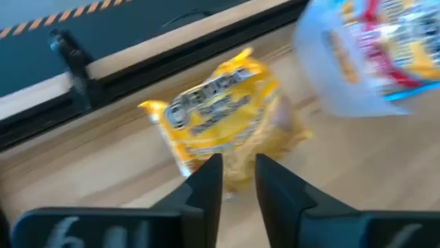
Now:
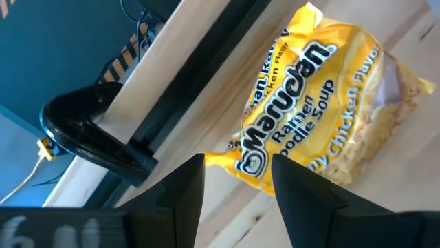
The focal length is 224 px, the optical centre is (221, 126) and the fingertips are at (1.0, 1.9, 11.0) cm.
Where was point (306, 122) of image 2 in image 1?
[224, 110]
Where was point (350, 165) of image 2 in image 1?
[246, 160]
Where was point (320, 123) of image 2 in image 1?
[232, 116]
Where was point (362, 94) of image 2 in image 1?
[266, 113]
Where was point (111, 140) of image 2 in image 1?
[84, 71]
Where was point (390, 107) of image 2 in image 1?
[282, 132]
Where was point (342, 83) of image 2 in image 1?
[254, 101]
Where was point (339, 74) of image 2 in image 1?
[252, 94]
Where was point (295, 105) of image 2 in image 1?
[222, 92]
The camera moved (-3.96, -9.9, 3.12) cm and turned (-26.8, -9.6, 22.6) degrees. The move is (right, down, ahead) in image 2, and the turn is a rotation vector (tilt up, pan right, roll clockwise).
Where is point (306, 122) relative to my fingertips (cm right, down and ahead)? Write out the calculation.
Match in image 1: (224, 110)
Lens distortion: small
With the camera's turn undone = (224, 110) rotated by (26.8, 9.6, -22.6) degrees = (234, -14)
Shift in y = -14 - 122 = -136 px
Pixels from centre = -14 - 126 = -140 px
Depth = (focal length · move down - pixels from centre · move ahead) / shift = (224 · (-9.9) - (-140) · 3.12) / (-136) = (-2217.6 - (-436.8)) / (-136) = -1780.8 / (-136) = 13.1 cm
Right of the camera = (x - centre x) · depth / focal length = (306 - 221) · 13.1 / 224 = 5.0 cm
Down from the camera = (y - centre y) · depth / focal length = (122 - 126) · 13.1 / 224 = -0.2 cm
From the fingertips = (right, down, depth) - fingertips = (5.0, -0.2, 13.1) - (1.0, 1.9, 11.0) = (4.0, -2.1, 2.1) cm
Between the fingers? no
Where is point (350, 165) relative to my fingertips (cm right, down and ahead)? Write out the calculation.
Match in image 1: (246, 160)
Lens distortion: small
With the camera's turn undone = (246, 160) rotated by (26.8, 9.6, -22.6) degrees = (278, 33)
Shift in y = 33 - 165 = -132 px
Pixels from centre = 33 - 126 = -93 px
Depth = (focal length · move down - pixels from centre · move ahead) / shift = (224 · (-9.9) - (-93) · 3.12) / (-132) = (-2217.6 - (-290.16)) / (-132) = -1927.44 / (-132) = 14.6 cm
Right of the camera = (x - centre x) · depth / focal length = (350 - 221) · 14.6 / 224 = 8.4 cm
Down from the camera = (y - centre y) · depth / focal length = (165 - 126) · 14.6 / 224 = 2.5 cm
From the fingertips = (right, down, depth) - fingertips = (8.4, 2.5, 14.6) - (1.0, 1.9, 11.0) = (7.4, 0.6, 3.6) cm
Between the fingers? no
